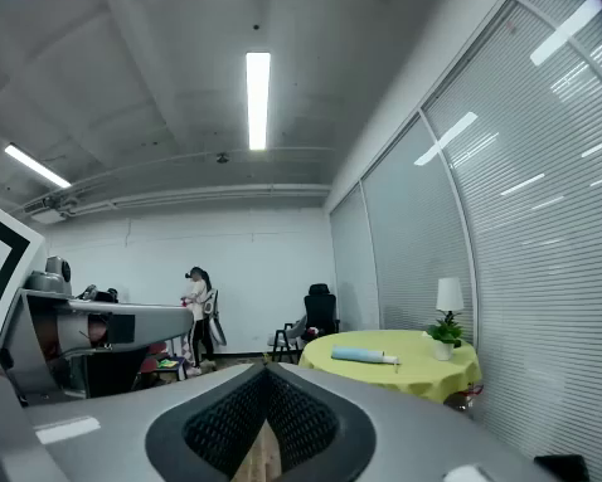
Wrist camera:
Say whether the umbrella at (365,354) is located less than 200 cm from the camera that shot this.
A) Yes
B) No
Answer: A) Yes
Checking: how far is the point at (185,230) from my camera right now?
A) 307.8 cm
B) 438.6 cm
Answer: A) 307.8 cm
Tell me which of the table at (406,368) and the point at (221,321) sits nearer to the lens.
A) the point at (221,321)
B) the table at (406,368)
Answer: B) the table at (406,368)
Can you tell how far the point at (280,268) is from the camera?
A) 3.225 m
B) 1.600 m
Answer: A) 3.225 m
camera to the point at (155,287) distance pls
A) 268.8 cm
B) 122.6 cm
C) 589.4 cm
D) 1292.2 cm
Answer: A) 268.8 cm
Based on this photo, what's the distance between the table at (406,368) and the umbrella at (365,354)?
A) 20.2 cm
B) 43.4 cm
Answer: A) 20.2 cm
